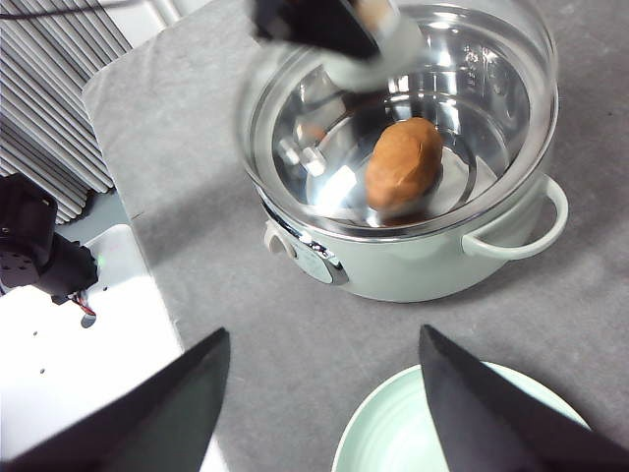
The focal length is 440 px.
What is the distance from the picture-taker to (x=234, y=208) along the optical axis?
522 mm

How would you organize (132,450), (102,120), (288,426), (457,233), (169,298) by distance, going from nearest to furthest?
(132,450)
(457,233)
(288,426)
(169,298)
(102,120)

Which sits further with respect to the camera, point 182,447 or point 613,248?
point 613,248

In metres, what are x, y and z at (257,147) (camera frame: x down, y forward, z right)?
(-0.075, 0.378, -0.055)

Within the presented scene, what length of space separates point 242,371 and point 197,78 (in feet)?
1.453

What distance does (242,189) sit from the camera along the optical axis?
533 mm

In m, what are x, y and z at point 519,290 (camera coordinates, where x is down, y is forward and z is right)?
(0.049, 0.393, 0.173)

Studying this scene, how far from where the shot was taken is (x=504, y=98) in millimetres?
368

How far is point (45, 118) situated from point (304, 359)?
1423 millimetres

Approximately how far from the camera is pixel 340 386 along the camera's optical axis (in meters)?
0.394

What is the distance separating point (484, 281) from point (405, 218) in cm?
9.3

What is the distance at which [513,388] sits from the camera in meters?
0.090

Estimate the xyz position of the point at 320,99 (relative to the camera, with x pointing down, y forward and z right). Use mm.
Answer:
(-132, 434, -2)

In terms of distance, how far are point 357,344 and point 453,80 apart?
257 millimetres

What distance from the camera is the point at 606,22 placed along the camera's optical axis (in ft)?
1.676

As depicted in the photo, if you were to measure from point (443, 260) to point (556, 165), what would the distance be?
0.676 ft

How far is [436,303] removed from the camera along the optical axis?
0.407m

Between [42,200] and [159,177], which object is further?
[159,177]

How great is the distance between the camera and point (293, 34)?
30.9 centimetres

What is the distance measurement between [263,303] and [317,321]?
0.062 meters

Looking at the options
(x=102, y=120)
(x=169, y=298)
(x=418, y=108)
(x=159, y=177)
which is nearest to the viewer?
(x=418, y=108)

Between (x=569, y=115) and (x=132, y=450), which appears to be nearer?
(x=132, y=450)

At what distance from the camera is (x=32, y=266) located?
44.8cm
